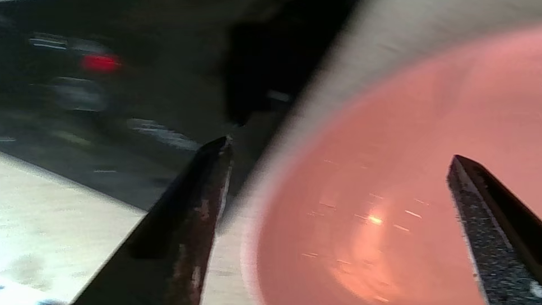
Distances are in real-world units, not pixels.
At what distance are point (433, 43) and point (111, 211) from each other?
17.3 centimetres

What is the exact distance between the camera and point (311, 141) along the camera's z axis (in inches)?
5.97

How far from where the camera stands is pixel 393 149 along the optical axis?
150mm

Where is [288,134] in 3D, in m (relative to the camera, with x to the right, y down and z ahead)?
(0.008, -0.007, 0.152)

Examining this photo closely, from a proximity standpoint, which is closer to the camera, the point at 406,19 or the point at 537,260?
the point at 537,260

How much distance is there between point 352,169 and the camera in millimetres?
157

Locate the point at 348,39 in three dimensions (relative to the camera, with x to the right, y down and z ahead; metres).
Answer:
(0.028, -0.040, 0.129)

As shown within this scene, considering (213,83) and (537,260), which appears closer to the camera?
(537,260)

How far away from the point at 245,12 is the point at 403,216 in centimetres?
11.4

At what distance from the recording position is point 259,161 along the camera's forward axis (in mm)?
162

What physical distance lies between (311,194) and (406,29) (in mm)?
79

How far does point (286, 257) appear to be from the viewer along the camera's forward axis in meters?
0.177

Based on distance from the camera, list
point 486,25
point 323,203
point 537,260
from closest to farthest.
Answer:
point 537,260
point 486,25
point 323,203

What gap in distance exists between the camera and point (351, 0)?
0.402ft

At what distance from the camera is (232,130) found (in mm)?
156

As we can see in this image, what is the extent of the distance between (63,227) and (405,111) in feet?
0.605

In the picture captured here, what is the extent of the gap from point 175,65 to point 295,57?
46 millimetres

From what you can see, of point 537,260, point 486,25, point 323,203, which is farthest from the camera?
point 323,203

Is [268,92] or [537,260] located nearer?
[537,260]

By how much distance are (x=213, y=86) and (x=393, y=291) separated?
0.143m

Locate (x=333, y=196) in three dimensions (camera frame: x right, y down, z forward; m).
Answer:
(0.029, 0.020, 0.165)

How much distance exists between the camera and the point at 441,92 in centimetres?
13.6

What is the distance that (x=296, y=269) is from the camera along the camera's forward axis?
180mm
